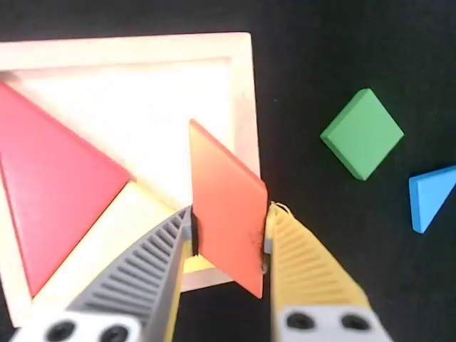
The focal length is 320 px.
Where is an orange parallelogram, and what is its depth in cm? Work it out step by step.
Position in the image: (225, 187)
Endpoints: (192, 210), (267, 207)
Apparent size = √((267 − 192)² + (210 − 207)²) = 75 px
Real size ≈ 3.0 cm
Distance = focal length × real size ÷ apparent size = 320 × 3.0 ÷ 75 = 12.8 cm
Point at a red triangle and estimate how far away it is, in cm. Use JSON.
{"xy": [50, 178], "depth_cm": 14.2}
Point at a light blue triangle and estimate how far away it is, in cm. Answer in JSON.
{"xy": [427, 197], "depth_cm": 19.2}
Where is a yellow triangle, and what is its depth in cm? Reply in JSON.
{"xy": [136, 216], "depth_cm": 15.4}
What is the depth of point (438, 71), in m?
0.190
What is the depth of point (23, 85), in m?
0.138
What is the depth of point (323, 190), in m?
0.183
